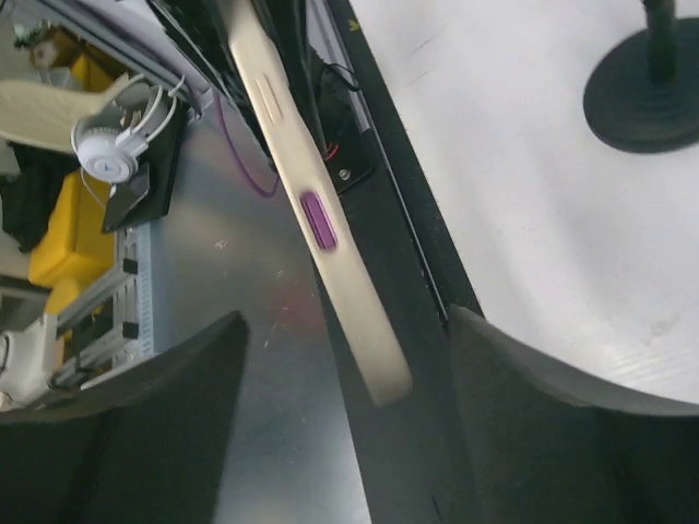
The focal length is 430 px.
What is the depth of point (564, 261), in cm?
35.3
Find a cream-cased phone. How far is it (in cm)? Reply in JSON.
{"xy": [369, 333], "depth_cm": 11.2}
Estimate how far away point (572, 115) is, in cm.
38.0
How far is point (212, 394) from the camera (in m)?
0.111
